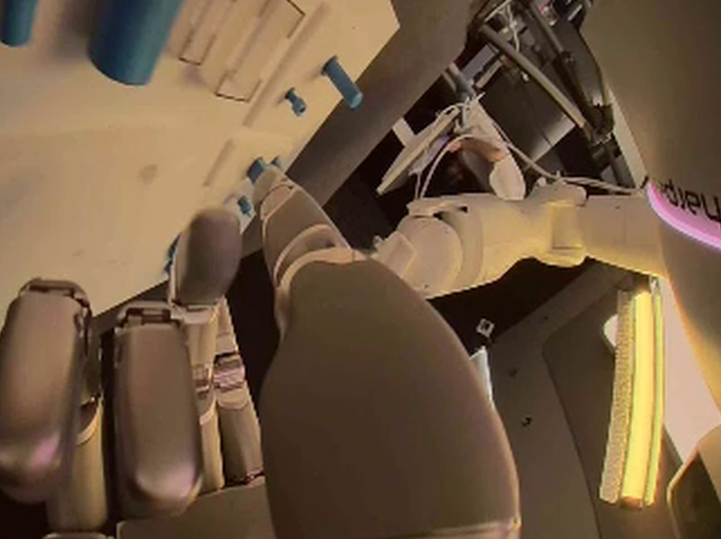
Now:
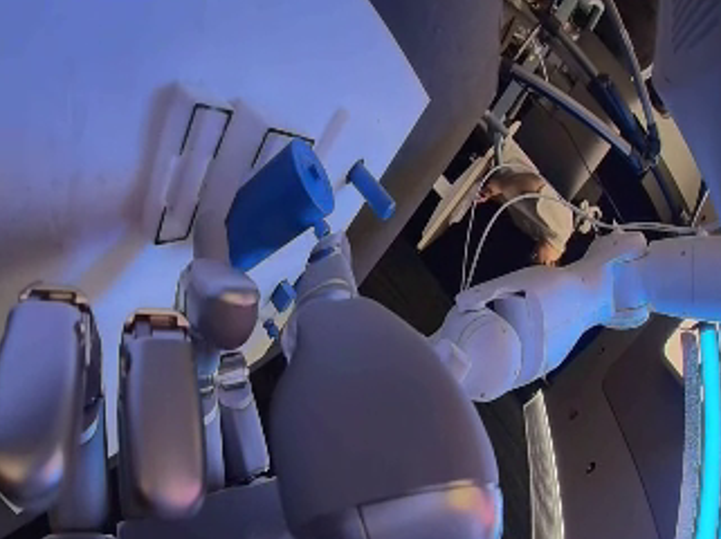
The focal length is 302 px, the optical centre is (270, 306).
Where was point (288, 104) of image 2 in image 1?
out of view
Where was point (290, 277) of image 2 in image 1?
[267, 154]
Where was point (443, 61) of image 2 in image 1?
out of view
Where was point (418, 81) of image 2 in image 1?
[391, 5]
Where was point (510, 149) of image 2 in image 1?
[475, 115]
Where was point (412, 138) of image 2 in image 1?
[380, 57]
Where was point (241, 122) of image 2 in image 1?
out of view
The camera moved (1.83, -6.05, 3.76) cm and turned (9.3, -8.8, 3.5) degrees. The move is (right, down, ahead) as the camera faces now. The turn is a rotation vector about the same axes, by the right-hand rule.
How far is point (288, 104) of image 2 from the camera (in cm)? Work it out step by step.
In image 1: out of view, so can't triangulate
Depth by eye ≈ 13.6 cm
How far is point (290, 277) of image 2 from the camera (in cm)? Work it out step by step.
In image 1: (267, 154)
Lens distortion: too large to triangulate
Depth by eye ≈ 29.6 cm
